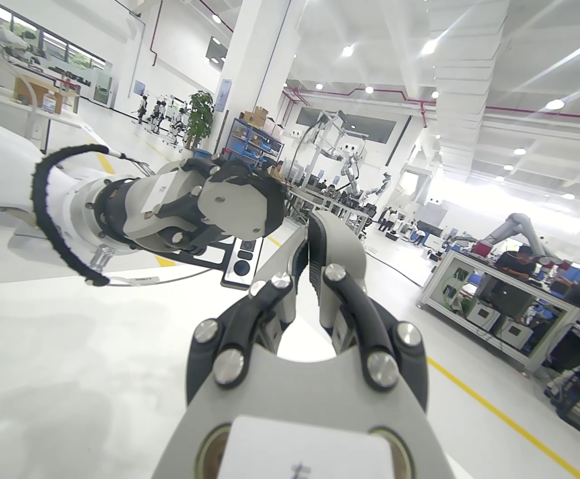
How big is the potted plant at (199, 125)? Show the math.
Physical span ≈ 122.9 cm
Opposite edges: (197, 145), (203, 91)
Apparent span = sqrt((203 - 197)^2 + (145 - 91)^2) = 54 px
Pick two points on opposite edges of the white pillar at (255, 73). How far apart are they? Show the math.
Physical span ≈ 134.1 cm
Opposite edges: (224, 64), (283, 82)
Apparent span = sqrt((283 - 224)^2 + (82 - 64)^2) = 62 px
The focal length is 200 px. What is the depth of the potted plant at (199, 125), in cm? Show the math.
Depth = focal length * physical span / apparent span = 200 * 122.9 / 54 = 455.2 cm
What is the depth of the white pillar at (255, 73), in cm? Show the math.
Depth = focal length * physical span / apparent span = 200 * 134.1 / 62 = 432.6 cm
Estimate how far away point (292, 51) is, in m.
4.682
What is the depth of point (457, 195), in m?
6.219
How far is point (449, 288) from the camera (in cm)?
280.3
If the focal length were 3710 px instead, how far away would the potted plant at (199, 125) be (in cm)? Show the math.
Depth = focal length * physical span / apparent span = 3710 * 122.9 / 54 = 8443.7 cm
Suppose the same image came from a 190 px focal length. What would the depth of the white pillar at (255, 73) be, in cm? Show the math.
Depth = focal length * physical span / apparent span = 190 * 134.1 / 62 = 411.0 cm
